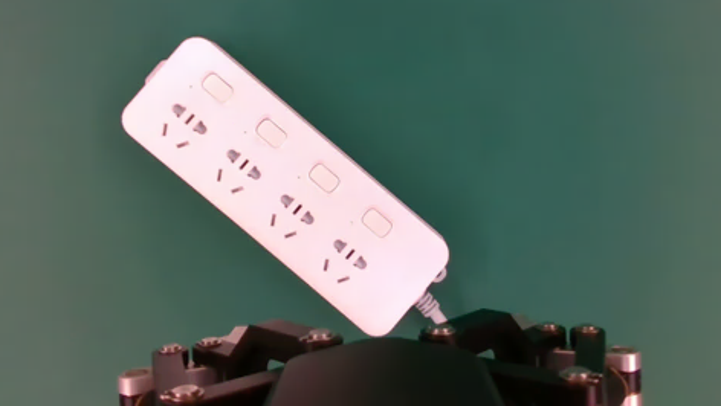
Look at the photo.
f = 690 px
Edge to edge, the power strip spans 7.5cm.
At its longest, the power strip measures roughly 21.0cm.
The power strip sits 42.0cm from the camera.
